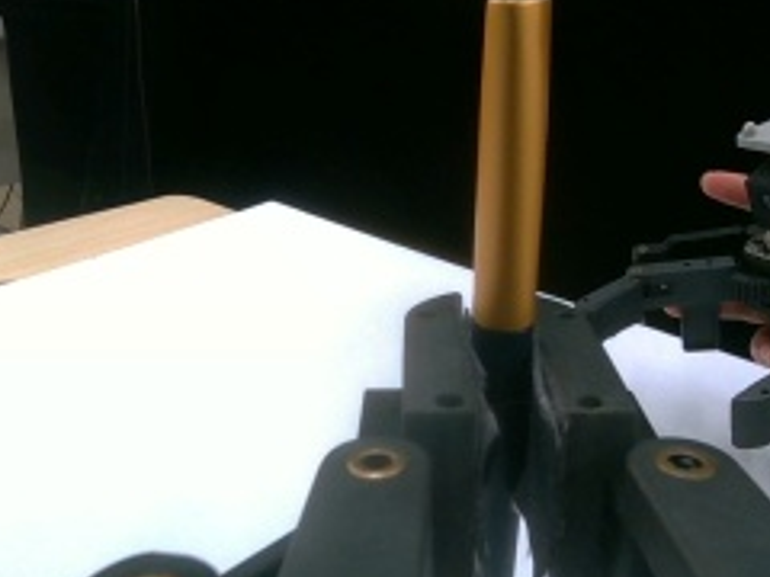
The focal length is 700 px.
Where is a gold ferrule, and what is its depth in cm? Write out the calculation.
Pixel: (514, 72)
Endpoints: (504, 329), (518, 2)
Size in pixels = √((518 − 504)² + (329 − 2)²) = 327 px
True size ≈ 4.1 cm
Distance from the camera = focal length × true size ÷ size in pixels = 700 × 4.1 ÷ 327 = 8.8 cm
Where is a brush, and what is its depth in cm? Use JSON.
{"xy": [505, 254], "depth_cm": 9.1}
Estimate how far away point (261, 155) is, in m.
1.339
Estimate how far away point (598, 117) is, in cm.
100.5
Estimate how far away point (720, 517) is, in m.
0.062
